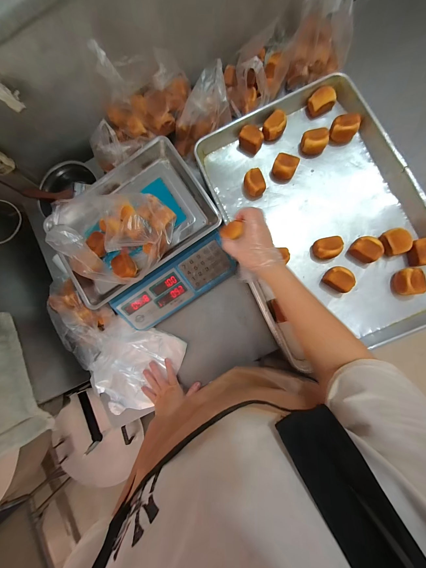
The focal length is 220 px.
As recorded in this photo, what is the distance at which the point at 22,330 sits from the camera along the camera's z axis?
0.561m

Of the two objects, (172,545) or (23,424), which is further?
(23,424)

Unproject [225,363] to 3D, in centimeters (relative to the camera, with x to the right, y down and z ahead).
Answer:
(3.6, 22.7, 63.0)

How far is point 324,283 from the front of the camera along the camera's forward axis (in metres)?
0.521

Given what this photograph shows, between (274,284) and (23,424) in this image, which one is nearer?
(274,284)

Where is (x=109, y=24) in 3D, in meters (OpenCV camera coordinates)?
(-0.241, -0.607, 0.514)

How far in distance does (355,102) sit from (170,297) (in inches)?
25.90

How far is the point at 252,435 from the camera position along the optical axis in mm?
232

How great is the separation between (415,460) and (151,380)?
1.886 ft

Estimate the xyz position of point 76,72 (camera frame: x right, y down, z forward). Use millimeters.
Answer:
(-335, -522, 541)

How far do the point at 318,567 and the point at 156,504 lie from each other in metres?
0.149

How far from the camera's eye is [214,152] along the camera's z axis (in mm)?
582

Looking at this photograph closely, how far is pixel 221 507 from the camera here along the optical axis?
18.9 cm

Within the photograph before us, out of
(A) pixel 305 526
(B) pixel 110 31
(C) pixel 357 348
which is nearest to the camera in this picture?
(A) pixel 305 526

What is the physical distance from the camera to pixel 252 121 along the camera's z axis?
56.1 cm

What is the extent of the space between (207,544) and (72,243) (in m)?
0.427

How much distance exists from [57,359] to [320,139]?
3.037 ft

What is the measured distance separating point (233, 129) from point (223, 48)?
0.283 meters

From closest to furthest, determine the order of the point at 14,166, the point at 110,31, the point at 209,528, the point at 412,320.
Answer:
the point at 209,528
the point at 412,320
the point at 110,31
the point at 14,166

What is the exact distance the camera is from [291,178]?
0.559 metres

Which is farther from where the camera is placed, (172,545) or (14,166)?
(14,166)

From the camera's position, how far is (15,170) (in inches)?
24.82

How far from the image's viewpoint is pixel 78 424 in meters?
0.961
